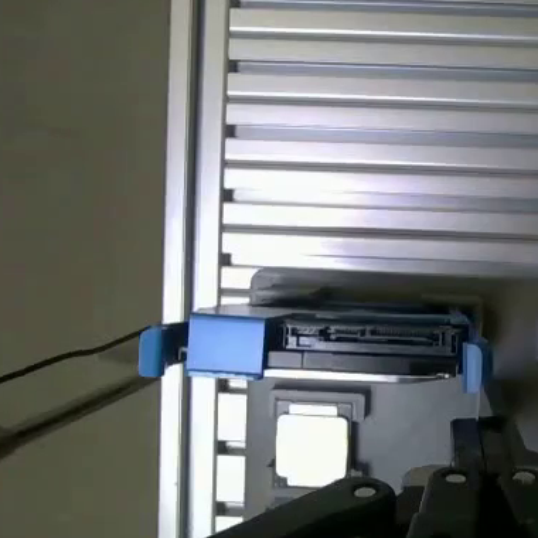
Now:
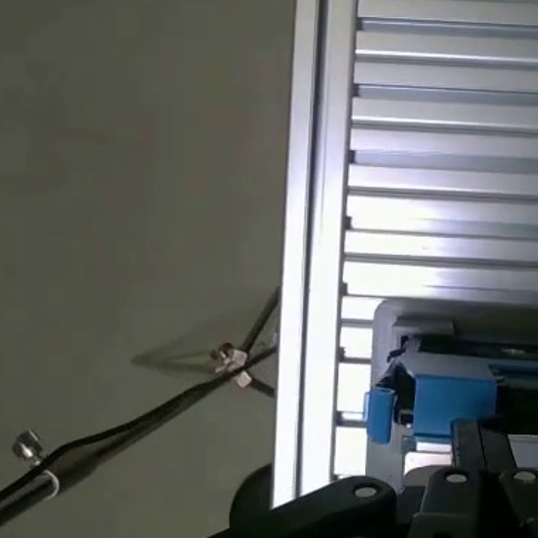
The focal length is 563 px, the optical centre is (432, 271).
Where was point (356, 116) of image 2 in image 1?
[232, 92]
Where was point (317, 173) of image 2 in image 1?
[198, 146]
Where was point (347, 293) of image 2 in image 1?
[230, 264]
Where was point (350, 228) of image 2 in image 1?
[228, 200]
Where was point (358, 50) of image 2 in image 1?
[233, 27]
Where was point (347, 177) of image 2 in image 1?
[224, 151]
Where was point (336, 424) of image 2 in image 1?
[221, 391]
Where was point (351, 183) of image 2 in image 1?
[229, 156]
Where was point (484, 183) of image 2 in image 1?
[359, 153]
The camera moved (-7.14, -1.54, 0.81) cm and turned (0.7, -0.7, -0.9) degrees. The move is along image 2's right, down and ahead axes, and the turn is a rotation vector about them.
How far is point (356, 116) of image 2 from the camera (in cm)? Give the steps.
Match in image 1: (232, 92)
Lens distortion: small
With the camera's turn undone = (232, 92) rotated by (-0.7, 0.7, 0.9) degrees = (243, 97)
Disparity in x = 243 - 356 = -113 px
Pixels from centre = 243 - 432 = -189 px
Depth = (focal length · move right - pixels from centre · move ahead) / disparity = (563 · (-7.14) - (-189) · 0.81) / (-113) = (-4019.82 - (-153.09)) / (-113) = -3866.73 / (-113) = 34.2 cm
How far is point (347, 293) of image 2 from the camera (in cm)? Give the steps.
Match in image 1: (230, 264)
Lens distortion: small
With the camera's turn undone = (230, 264) rotated by (-0.7, 0.7, 0.9) degrees = (238, 268)
Disparity in x = 238 - 347 = -109 px
Pixels from centre = 238 - 432 = -194 px
Depth = (focal length · move right - pixels from centre · move ahead) / disparity = (563 · (-7.14) - (-194) · 0.81) / (-109) = (-4019.82 - (-157.14)) / (-109) = -3862.68 / (-109) = 35.4 cm
